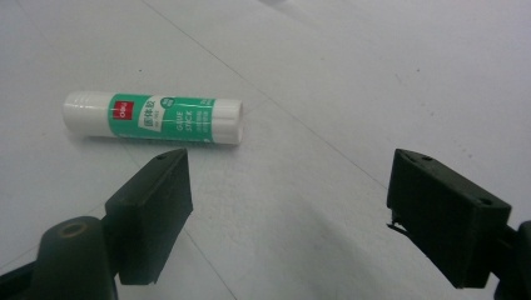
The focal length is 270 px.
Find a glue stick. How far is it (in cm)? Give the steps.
Position in the image: (100, 114)
Endpoints: (62, 112), (240, 122)
Size in the image = √((240 − 62)² + (122 − 112)²) = 178 px
Physical size ≈ 9.6 cm
Distance from the camera = focal length × physical size / size in the image = 270 × 9.6 / 178 = 14.6 cm
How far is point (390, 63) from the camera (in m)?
0.211
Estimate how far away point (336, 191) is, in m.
0.146
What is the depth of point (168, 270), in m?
0.122
